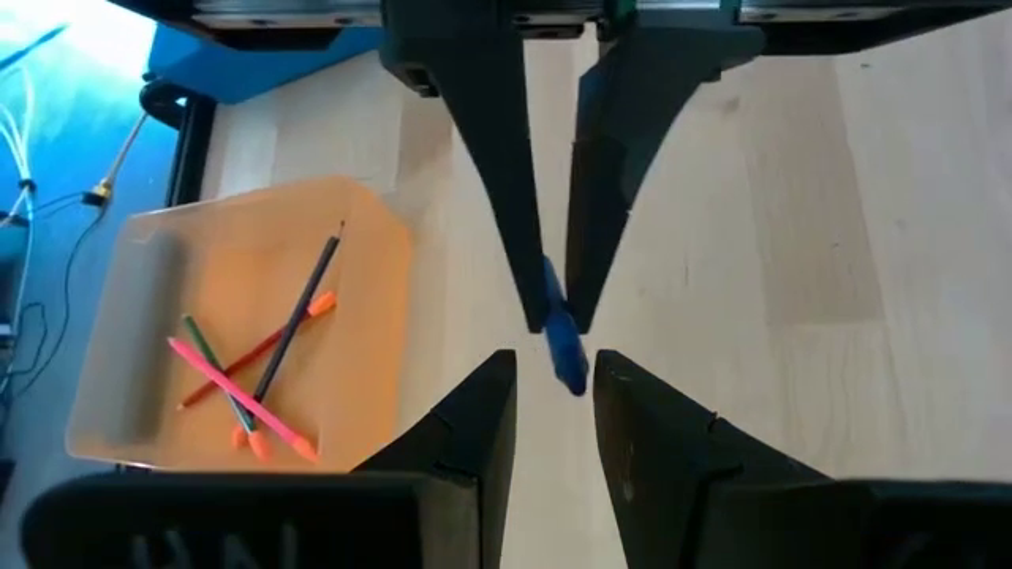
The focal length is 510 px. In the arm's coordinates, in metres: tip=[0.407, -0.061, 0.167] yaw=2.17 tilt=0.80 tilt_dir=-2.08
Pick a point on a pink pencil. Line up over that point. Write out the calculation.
Pink pencil: at (296, 441)
Where the gripper would land: (575, 387)
Error right in the image ≈ -0.252 m
Error up in the image ≈ 0.005 m (as if seen from straight overhead; perspective puts the point's pixel below the landing spot)
Image right, in the arm's axes = (cos(yaw), sin(yaw)) = (cos(2.17), sin(2.17)) = (-0.564, 0.826)
Image up, in the arm's axes = (-sin(yaw), cos(yaw)) = (-0.826, -0.564)
Move = error right × image right + error up × image up = -0.252 × (-0.564, 0.826) + 0.005 × (-0.826, -0.564) = (0.138, -0.211) m
Target = tip + move = (0.407, -0.061) + (0.138, -0.211) = (0.545, -0.272) m
Length of the move = √(0.138² + (-0.211)²) = 0.252 m
Lined up before the move (within 0.02 m)? 0.252 ≥ 0.02, so no
